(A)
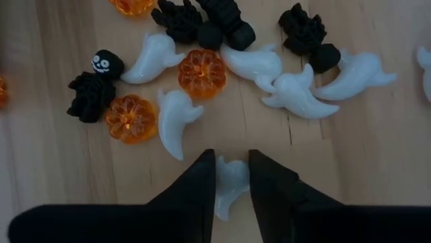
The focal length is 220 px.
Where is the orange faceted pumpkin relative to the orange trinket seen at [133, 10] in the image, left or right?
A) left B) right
B
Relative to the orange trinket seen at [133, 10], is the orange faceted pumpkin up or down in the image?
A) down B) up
A
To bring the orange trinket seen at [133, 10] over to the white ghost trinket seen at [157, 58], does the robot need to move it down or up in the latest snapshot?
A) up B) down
B
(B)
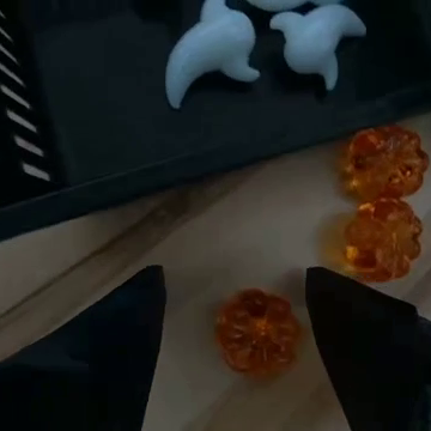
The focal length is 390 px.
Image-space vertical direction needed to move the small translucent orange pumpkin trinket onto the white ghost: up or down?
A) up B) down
A
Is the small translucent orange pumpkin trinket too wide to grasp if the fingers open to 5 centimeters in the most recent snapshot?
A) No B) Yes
A
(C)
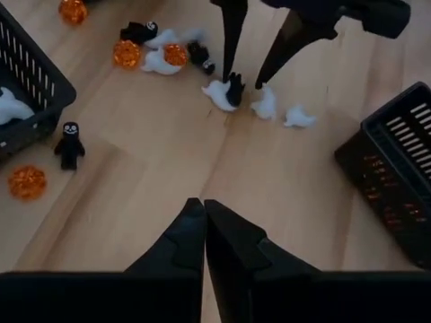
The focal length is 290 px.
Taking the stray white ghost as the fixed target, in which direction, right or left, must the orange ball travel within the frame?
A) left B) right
B
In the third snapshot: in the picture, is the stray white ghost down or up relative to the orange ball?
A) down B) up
A
